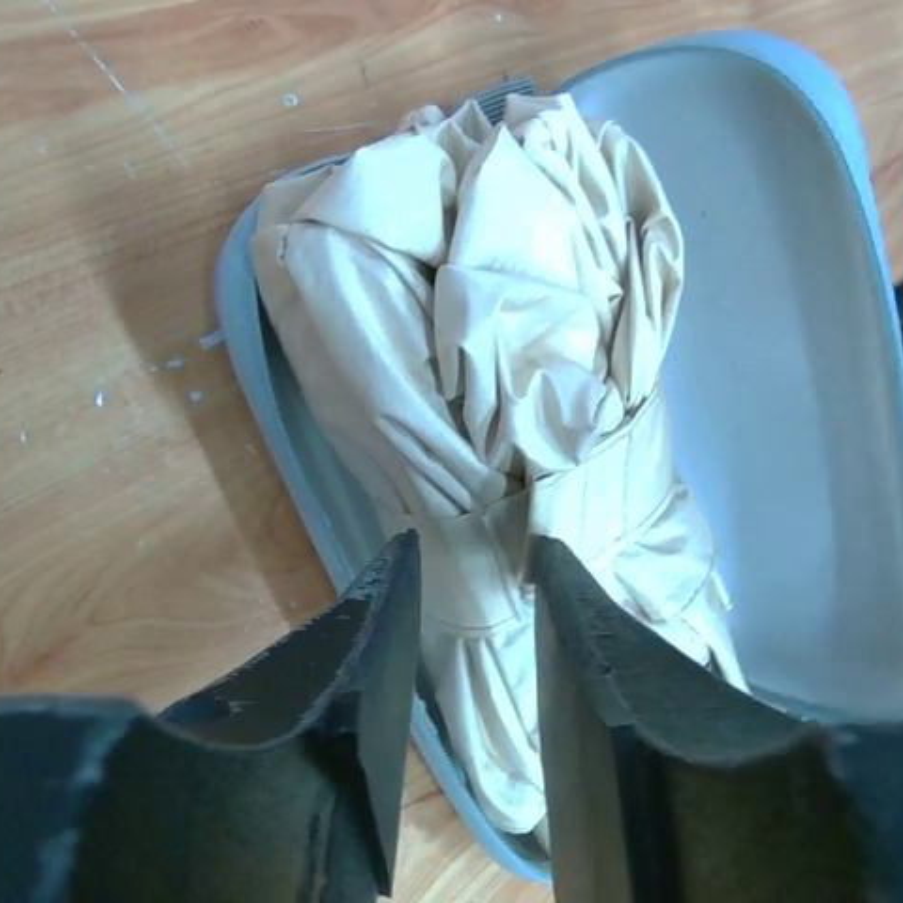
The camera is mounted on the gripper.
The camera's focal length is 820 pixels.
I want to know how far the umbrella at (467, 254) is from the camera. Use centimeters. Answer in JSON.
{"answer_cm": 13.2}

